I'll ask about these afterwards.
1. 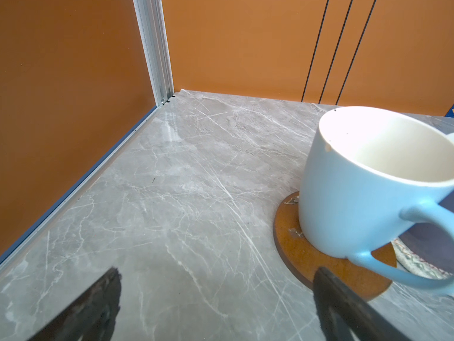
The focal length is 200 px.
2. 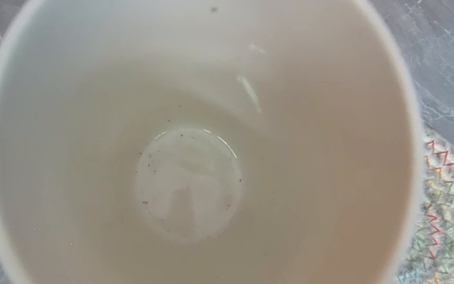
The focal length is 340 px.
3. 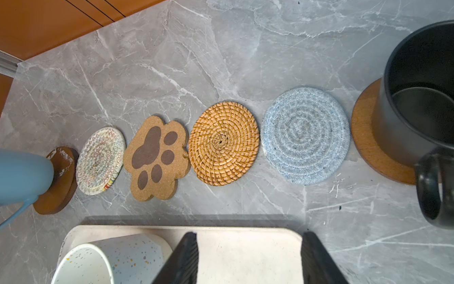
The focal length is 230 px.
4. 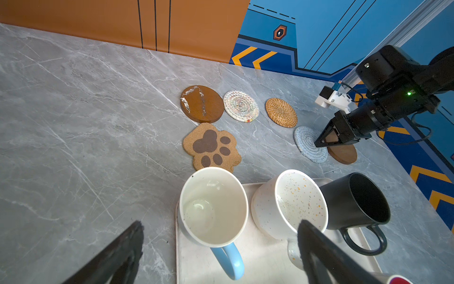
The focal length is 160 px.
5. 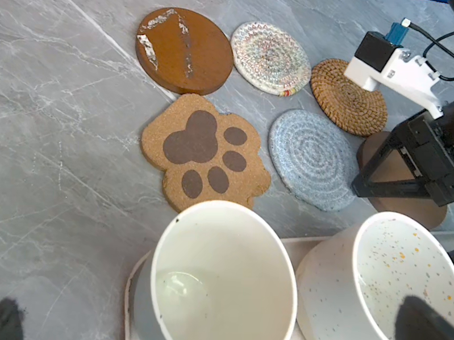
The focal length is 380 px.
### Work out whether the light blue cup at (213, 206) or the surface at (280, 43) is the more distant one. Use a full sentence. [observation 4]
Of the light blue cup at (213, 206) and the surface at (280, 43), the one farther from the camera is the surface at (280, 43).

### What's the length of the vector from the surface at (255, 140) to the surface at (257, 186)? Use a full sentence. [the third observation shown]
The distance of the surface at (255, 140) from the surface at (257, 186) is about 5.2 cm.

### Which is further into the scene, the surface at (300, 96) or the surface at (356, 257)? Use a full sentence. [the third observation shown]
Of the surface at (300, 96) and the surface at (356, 257), the more distant from the viewpoint is the surface at (300, 96).

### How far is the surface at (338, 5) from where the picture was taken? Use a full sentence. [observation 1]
The distance between the lens and the surface at (338, 5) is 35.3 cm.

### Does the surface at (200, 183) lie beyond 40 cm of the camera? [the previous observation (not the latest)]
Nope.

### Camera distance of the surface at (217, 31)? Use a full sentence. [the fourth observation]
The camera sees the surface at (217, 31) at a depth of 47.5 cm.

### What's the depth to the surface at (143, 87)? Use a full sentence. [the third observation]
Relative to the camera, the surface at (143, 87) sits at a depth of 41.6 cm.

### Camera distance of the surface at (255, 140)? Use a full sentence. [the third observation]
The z-distance from the camera to the surface at (255, 140) is 28.9 cm.

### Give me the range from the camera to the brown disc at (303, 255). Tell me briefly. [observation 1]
The depth of the brown disc at (303, 255) is 18.9 cm.

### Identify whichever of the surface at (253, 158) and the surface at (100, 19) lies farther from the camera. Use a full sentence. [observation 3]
Between the surface at (253, 158) and the surface at (100, 19), the greater distance from the camera belongs to the surface at (100, 19).

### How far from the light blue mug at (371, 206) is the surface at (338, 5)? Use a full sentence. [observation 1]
The straight-line distance between the surface at (338, 5) and the light blue mug at (371, 206) is 38.6 cm.

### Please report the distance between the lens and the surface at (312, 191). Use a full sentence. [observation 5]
Looking through the camera, the surface at (312, 191) is about 39.5 cm away.

